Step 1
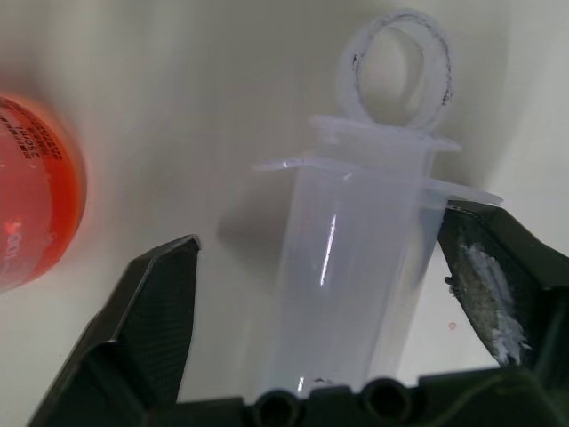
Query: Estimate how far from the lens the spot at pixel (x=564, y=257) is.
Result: 6.3 centimeters, roughly.
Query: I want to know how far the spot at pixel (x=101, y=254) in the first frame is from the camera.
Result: 10.9 centimeters or so.
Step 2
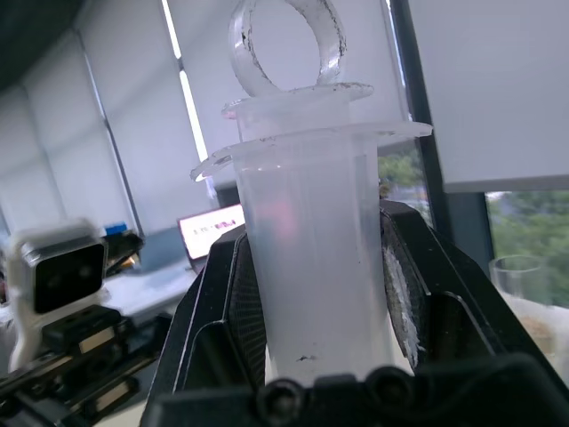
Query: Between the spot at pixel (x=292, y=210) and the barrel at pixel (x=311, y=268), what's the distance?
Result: Roughly 1.4 centimeters in a straight line.
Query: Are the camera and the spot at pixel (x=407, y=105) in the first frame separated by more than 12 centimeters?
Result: no
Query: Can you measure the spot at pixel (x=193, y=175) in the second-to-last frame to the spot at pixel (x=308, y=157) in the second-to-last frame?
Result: Around 3.5 centimeters, point to point.
